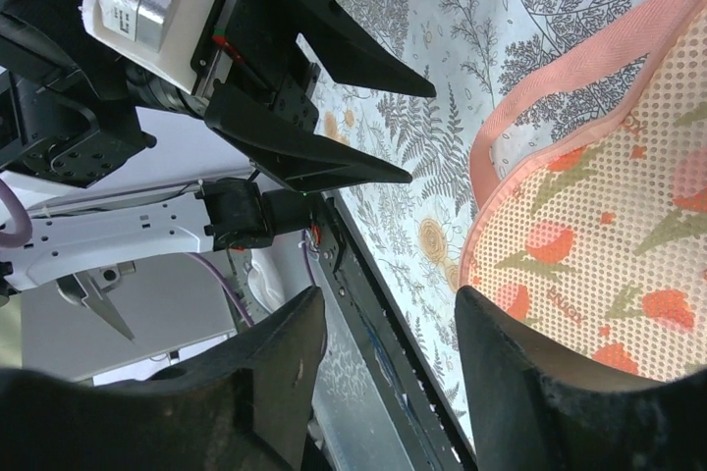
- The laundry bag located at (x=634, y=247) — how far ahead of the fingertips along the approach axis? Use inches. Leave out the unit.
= 1.1
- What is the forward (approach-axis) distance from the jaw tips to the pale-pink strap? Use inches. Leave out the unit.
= 4.0
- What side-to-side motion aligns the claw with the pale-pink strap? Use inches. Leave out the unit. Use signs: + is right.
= 4.3
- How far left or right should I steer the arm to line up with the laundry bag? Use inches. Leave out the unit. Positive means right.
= 4.0
